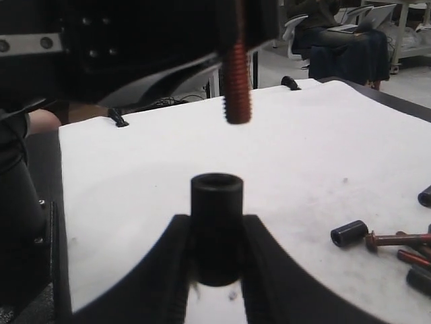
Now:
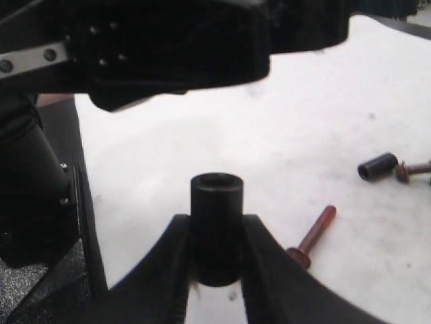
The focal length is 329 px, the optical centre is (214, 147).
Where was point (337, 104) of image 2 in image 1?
[314, 166]
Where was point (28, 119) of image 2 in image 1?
[15, 155]
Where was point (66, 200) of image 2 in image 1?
[40, 240]
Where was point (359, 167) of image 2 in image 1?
[332, 232]
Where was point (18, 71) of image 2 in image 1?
moved
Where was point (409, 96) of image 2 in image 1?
[380, 166]
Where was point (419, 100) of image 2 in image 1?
[389, 171]
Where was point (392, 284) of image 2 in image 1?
out of view
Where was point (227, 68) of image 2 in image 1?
moved
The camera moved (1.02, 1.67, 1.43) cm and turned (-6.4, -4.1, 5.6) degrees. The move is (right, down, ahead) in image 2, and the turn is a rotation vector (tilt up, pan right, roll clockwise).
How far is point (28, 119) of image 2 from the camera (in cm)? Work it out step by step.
In image 1: (15, 155)
Lens distortion: small
With the camera's turn undone = (15, 155) rotated by (6.4, 4.1, -5.6) degrees = (46, 136)
Disparity in x = 46 − 28 = 18 px
Pixels from centre = 46 − 214 = -168 px
Depth = (focal length × move right − pixels from centre × move ahead) ÷ disparity = (329 × 1.02 − (-168) × 1.43) ÷ 18 = (335.58 − (-240.24)) ÷ 18 = 575.82 ÷ 18 = 32.0 cm
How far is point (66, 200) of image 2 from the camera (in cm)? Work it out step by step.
In image 1: (40, 240)
Lens distortion: small
With the camera's turn undone = (40, 240) rotated by (6.4, 4.1, -5.6) degrees = (81, 213)
Disparity in x = 81 − 66 = 15 px
Pixels from centre = 81 − 214 = -133 px
Depth = (focal length × move right − pixels from centre × move ahead) ÷ disparity = (329 × 1.02 − (-133) × 1.43) ÷ 15 = (335.58 − (-190.19)) ÷ 15 = 525.77 ÷ 15 = 35.1 cm
